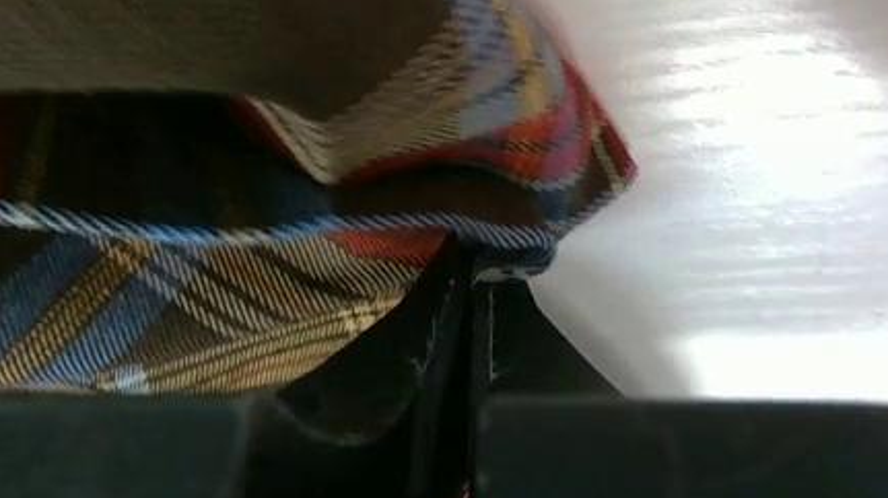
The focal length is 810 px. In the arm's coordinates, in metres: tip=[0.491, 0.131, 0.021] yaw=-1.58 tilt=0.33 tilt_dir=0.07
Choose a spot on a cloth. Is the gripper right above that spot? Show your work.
Cloth: pixel (169, 118)
Spot straight below the gripper: (479, 255)
Offset right in the picture ≈ -0.048 m
Offset up in the picture ≈ 0.033 m
Picture right, in the arm's axes = (cos(yaw), sin(yaw)) = (cos(-1.58), sin(-1.58)) = (-0.009, -1.000)
Picture up, in the arm's axes = (-sin(yaw), cos(yaw)) = (1.000, -0.009)
Move = offset right * picture right + offset up * picture up = -0.048 * (-0.009, -1.000) + 0.033 * (1.000, -0.009) = (0.033, 0.048) m
Target = tip + move = (0.491, 0.131) + (0.033, 0.048) = (0.524, 0.179) m
Distance to move = sqrt(0.033^2 + 0.048^2) = 0.058 m
Lined up (within 0.02 m)? 0.058 >= 0.02, so no
